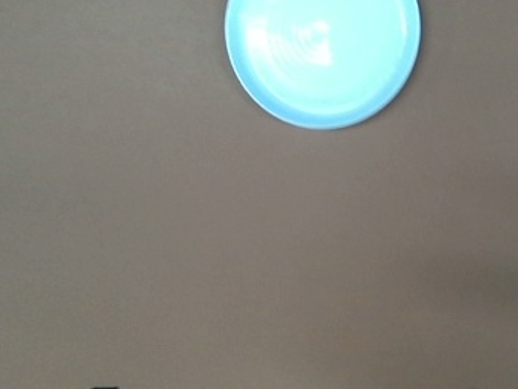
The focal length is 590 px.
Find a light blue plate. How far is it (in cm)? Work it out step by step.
Position in the image: (321, 12)
Opposite edges: (225, 27), (420, 27)
Apparent size = 420 - 225 = 195 px
Actual size: about 18.6 cm
Depth = focal length * actual size / apparent size = 590 * 18.6 / 195 = 56.3 cm
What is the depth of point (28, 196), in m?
0.639
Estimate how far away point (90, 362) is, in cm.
66.6
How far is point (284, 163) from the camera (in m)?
0.602
